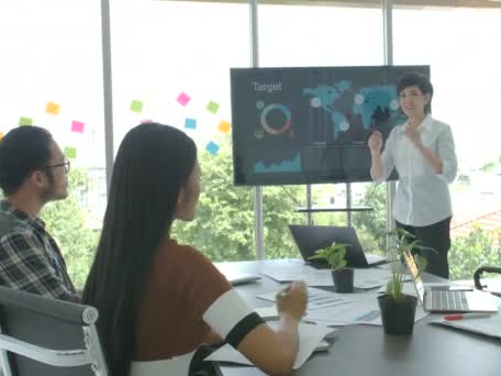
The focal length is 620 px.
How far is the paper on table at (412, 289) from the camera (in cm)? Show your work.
Opposite edges: (381, 286), (472, 289)
Physical span ≈ 31.3 cm
Apparent span = √((472 - 381)² + (289 - 286)²) = 91 px
Depth = focal length · physical span / apparent span = 620 · 31.3 / 91 = 213.3 cm
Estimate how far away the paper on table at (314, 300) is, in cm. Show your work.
Opposite edges: (256, 297), (364, 297)
Physical span ≈ 34.2 cm
Apparent span = 364 - 256 = 108 px
Depth = focal length · physical span / apparent span = 620 · 34.2 / 108 = 196.3 cm
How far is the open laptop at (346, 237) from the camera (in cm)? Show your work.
Opposite edges: (288, 226), (386, 261)
Physical span ≈ 42.3 cm
Apparent span = √((386 - 288)² + (261 - 226)²) = 104 px
Depth = focal length · physical span / apparent span = 620 · 42.3 / 104 = 252.2 cm
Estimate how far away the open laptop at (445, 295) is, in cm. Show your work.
Opposite edges: (404, 260), (498, 309)
Physical span ≈ 31.2 cm
Apparent span = √((498 - 404)² + (309 - 260)²) = 106 px
Depth = focal length · physical span / apparent span = 620 · 31.2 / 106 = 182.5 cm
